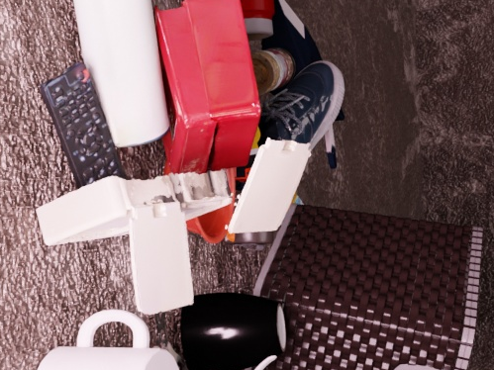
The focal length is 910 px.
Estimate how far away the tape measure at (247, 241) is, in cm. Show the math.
Edge pixels: (224, 240), (274, 238)
True span across the view ≈ 6.1 cm
Span in the image = √((274 - 224)² + (240 - 238)²) = 50 px
Depth = focal length · true span / span in the image = 910 · 6.1 / 50 = 111.0 cm
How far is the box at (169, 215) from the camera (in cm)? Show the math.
Edge pixels: (37, 220), (309, 158)
True span across the view ≈ 21.5 cm
Span in the image = √((309 - 37)² + (220 - 158)²) = 279 px
Depth = focal length · true span / span in the image = 910 · 21.5 / 279 = 70.1 cm
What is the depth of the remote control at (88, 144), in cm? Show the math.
Edge pixels: (74, 64), (87, 240)
True span across the view ≈ 14.9 cm
Span in the image = √((87 - 74)² + (240 - 64)²) = 176 px
Depth = focal length · true span / span in the image = 910 · 14.9 / 176 = 77.0 cm
